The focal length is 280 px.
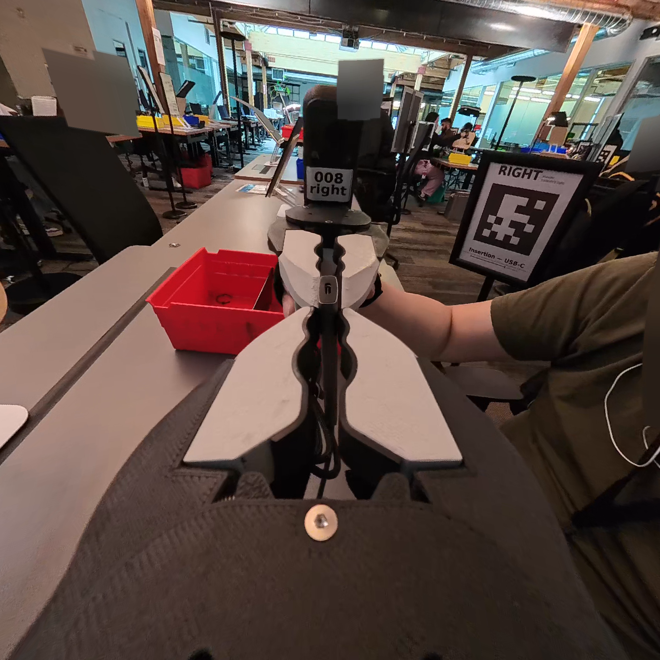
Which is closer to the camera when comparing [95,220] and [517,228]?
[517,228]

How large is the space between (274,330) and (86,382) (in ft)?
1.457

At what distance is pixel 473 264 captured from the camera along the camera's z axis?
84.6cm

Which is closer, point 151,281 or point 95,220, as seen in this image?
point 151,281

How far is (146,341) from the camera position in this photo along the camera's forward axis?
0.477 metres

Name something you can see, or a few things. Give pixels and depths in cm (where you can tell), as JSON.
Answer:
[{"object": "grey-cased usb-c plug", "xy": [328, 289], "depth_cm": 12.7}, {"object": "red bin", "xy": [214, 303]}, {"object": "slim dark hub", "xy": [328, 357], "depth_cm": 13.8}, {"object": "grey table", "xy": [89, 357], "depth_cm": 43.6}]

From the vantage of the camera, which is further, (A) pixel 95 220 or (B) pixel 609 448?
(A) pixel 95 220

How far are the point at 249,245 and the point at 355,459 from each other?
3.148 ft

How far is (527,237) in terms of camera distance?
0.716 metres

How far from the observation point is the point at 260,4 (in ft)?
14.295

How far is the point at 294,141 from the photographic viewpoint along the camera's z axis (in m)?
1.082

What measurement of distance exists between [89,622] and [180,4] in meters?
7.838

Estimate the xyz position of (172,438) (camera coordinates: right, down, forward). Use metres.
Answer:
(-0.039, 0.027, 0.069)

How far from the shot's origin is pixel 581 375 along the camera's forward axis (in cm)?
33.6

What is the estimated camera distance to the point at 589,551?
1.019 ft

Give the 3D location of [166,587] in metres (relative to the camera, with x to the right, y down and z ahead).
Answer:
(-0.025, 0.040, 0.043)

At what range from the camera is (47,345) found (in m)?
0.449
